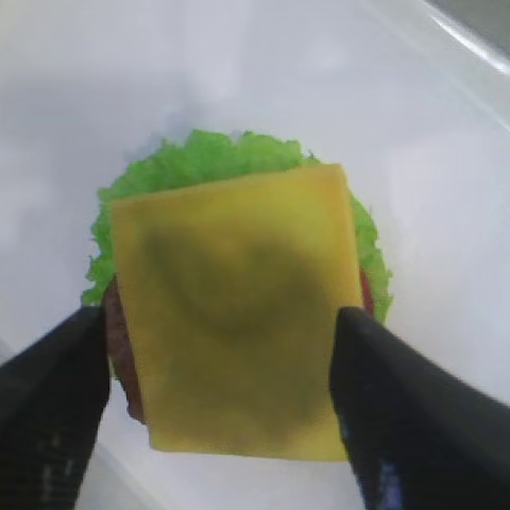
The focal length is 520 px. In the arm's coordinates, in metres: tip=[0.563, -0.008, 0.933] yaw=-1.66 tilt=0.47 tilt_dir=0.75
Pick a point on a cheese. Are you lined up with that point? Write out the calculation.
Cheese: pixel (240, 308)
Spot straight below the gripper: (269, 309)
Gap right in the image ~ -0.010 m
Gap up in the image ~ -0.001 m
Image right, in the arm's axes = (cos(yaw), sin(yaw)) = (cos(-1.66), sin(-1.66)) = (-0.089, -0.996)
Image up, in the arm's axes = (-sin(yaw), cos(yaw)) = (0.996, -0.089)
Move = gap right * image right + gap up * image up = -0.010 * (-0.089, -0.996) + (-0.001) * (0.996, -0.089) = (0.000, 0.010) m
Goal = tip + move = (0.563, -0.008) + (0.000, 0.010) = (0.563, 0.002) m
Distance to move = sqrt(0.000**2 + 0.010**2) = 0.010 m
Lined up (within 0.02 m)? 0.010 < 0.02, so yes
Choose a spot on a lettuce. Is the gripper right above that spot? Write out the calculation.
Lettuce: pixel (228, 149)
Spot straight below the gripper: (269, 309)
Gap right in the image ~ -0.024 m
Gap up in the image ~ 0.053 m
Image right, in the arm's axes = (cos(yaw), sin(yaw)) = (cos(-1.66), sin(-1.66)) = (-0.089, -0.996)
Image up, in the arm's axes = (-sin(yaw), cos(yaw)) = (0.996, -0.089)
Move = gap right * image right + gap up * image up = -0.024 * (-0.089, -0.996) + 0.053 * (0.996, -0.089) = (0.055, 0.019) m
Goal = tip + move = (0.563, -0.008) + (0.055, 0.019) = (0.618, 0.011) m
Distance to move = sqrt(0.055**2 + 0.019**2) = 0.058 m
Lined up (within 0.02 m)? 0.058 >= 0.02, so no
